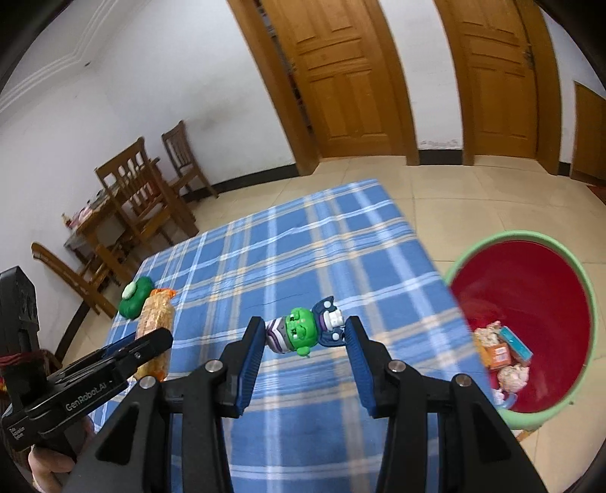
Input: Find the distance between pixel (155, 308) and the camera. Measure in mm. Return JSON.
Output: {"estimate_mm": 177}
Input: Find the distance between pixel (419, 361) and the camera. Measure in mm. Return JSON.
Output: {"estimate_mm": 161}
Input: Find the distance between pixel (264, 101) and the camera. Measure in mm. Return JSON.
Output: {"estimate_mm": 1458}
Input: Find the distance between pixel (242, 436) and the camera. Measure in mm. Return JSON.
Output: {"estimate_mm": 160}
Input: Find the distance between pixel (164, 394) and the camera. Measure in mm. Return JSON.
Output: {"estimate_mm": 63}
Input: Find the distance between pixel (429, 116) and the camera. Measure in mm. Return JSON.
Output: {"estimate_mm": 1173}
